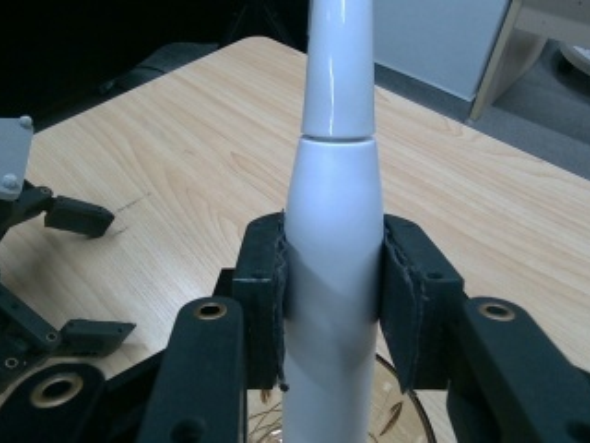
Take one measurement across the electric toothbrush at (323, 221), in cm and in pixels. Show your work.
Actual size ≈ 2.2 cm
Endpoints: (284, 221), (382, 221)
Size in the image = 382 - 284 = 98 px
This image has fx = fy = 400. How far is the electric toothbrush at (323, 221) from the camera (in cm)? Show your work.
Distance = focal length × actual size / size in the image = 400 × 2.2 / 98 = 9.0 cm
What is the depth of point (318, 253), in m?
0.09
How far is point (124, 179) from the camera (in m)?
0.34
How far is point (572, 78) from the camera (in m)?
1.53
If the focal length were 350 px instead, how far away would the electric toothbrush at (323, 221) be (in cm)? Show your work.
Distance = focal length × actual size / size in the image = 350 × 2.2 / 98 = 7.9 cm
